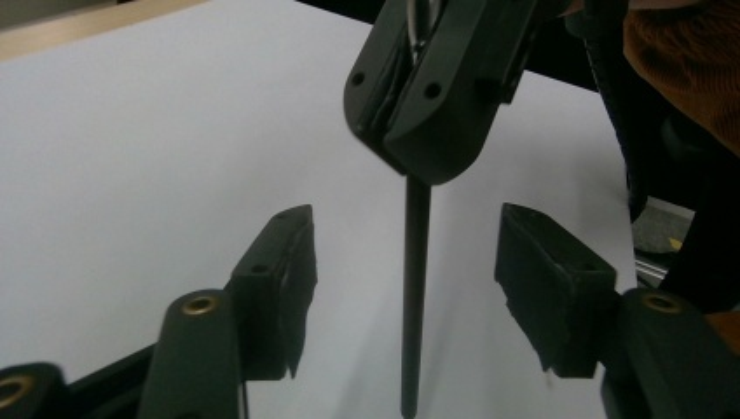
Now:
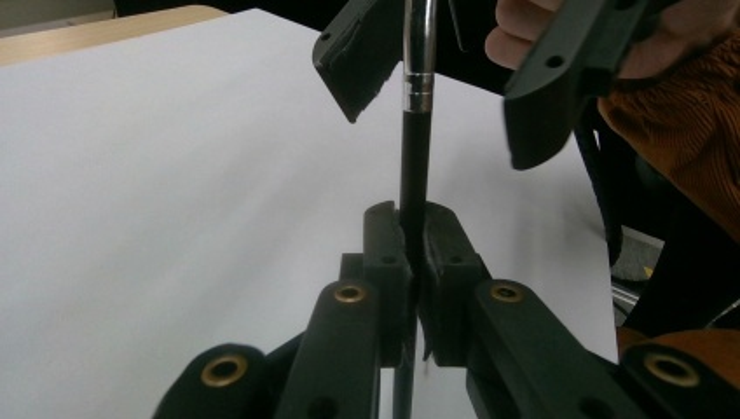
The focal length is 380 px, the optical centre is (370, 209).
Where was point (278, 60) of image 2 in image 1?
[277, 39]
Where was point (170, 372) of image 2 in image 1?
hidden
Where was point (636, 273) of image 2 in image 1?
[661, 245]
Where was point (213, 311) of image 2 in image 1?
hidden
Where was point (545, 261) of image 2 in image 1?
hidden
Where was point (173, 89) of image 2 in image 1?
[170, 75]
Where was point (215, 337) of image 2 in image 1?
hidden
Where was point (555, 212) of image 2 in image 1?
[572, 182]
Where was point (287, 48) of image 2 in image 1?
[286, 25]
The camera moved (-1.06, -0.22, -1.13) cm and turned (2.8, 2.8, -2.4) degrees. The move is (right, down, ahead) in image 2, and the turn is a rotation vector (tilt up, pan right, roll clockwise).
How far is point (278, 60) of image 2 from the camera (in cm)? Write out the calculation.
Same point in image 1: (277, 39)
Lens distortion: small
Corrected for the turn = (277, 39) rotated by (-2.8, -2.8, 2.4) degrees = (266, 55)
Disparity in x = 266 - 278 = -12 px
Pixels from centre = 266 - 370 = -104 px
Depth = (focal length * move right - pixels from centre * move ahead) / disparity = (380 * (-1.06) - (-104) * (-1.13)) / (-12) = (-402.8 - 117.52) / (-12) = -520.32 / (-12) = 43.4 cm
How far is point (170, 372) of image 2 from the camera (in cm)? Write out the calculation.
Same point in image 1: hidden, so can't triangulate
Depth by eye: about 16.3 cm
